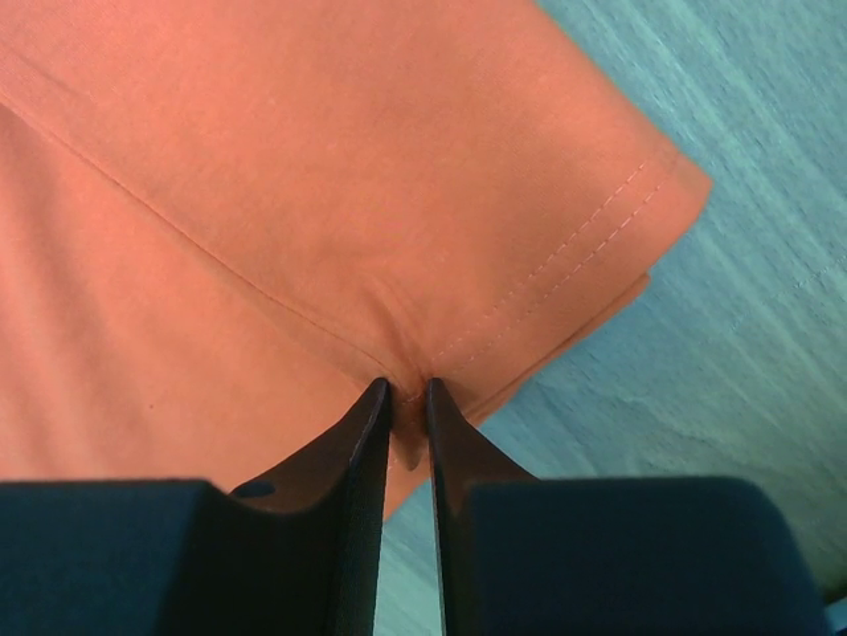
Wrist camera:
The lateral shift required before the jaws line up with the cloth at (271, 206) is 0.036 m left.
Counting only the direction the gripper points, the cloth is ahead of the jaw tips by 0.032 m.
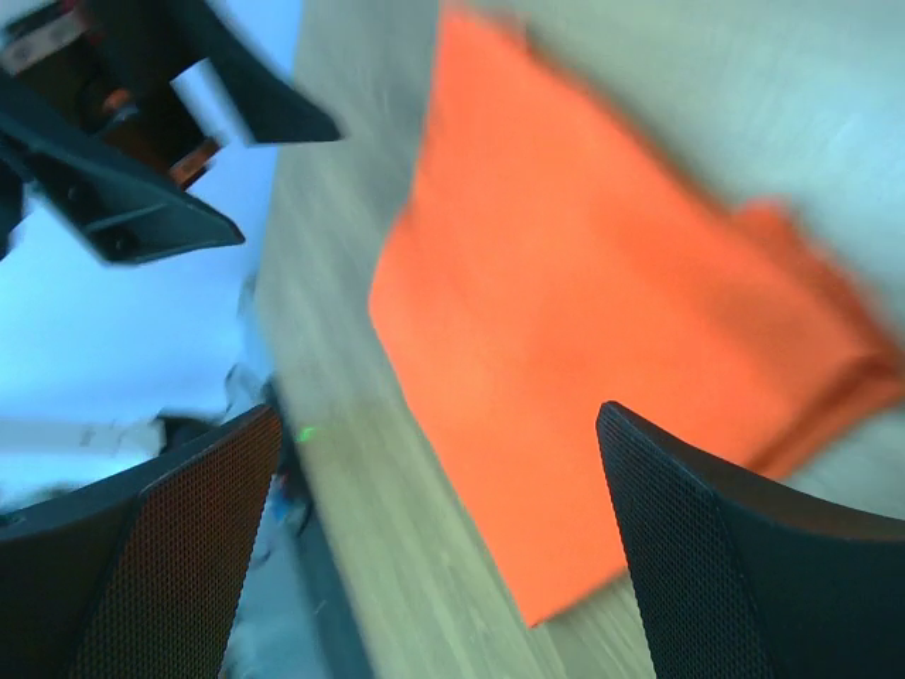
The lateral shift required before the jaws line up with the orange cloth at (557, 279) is 0.053 m right.
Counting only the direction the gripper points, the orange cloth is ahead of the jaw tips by 0.106 m.
